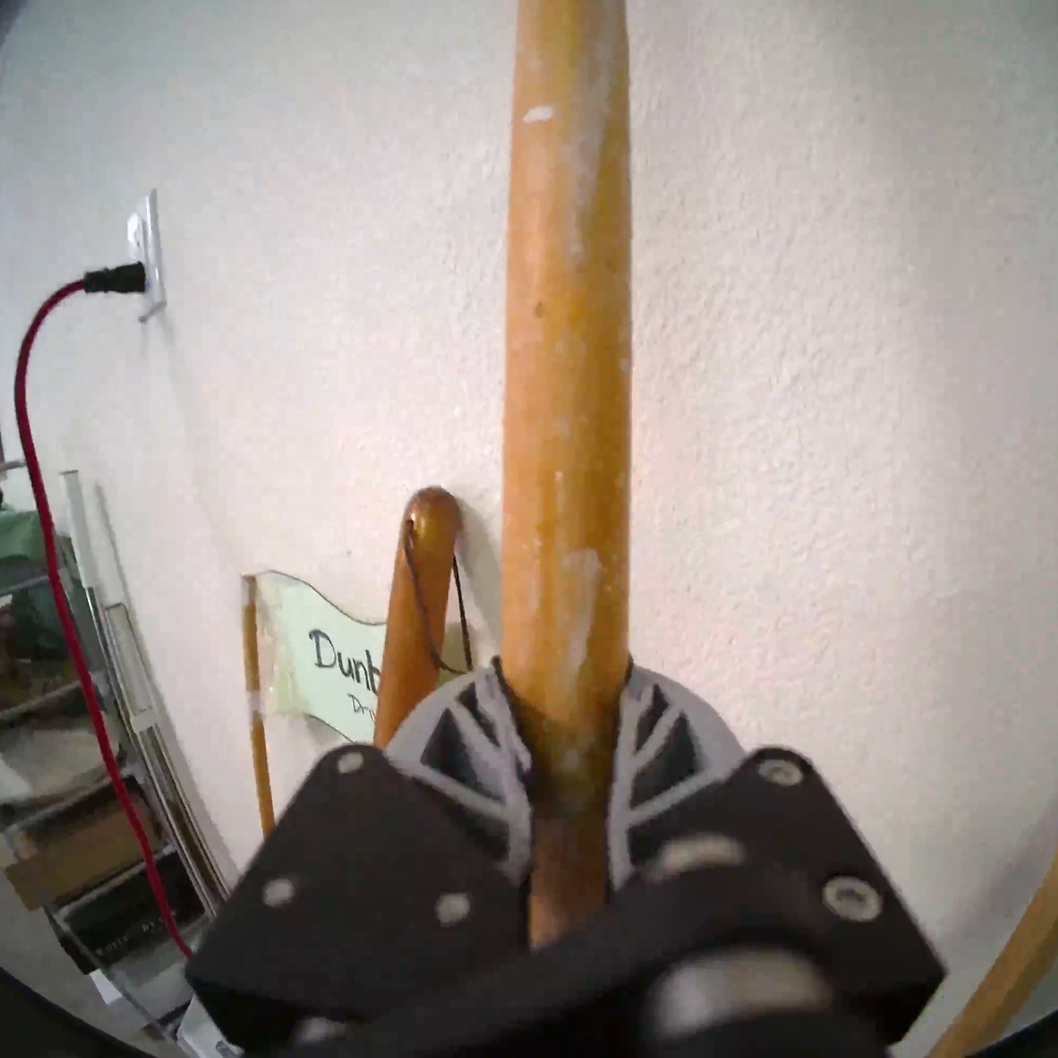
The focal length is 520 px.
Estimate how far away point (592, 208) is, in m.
0.088
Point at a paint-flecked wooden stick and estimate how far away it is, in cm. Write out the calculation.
Location: (566, 332)
Opposite edges: (503, 470), (629, 471)
Apparent span = sqrt((629 - 503)**2 + (471 - 470)**2) = 126 px
True span ~ 2.2 cm
Depth = focal length * true span / apparent span = 520 * 2.2 / 126 = 9.1 cm
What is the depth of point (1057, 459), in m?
0.165
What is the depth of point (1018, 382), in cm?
16.6
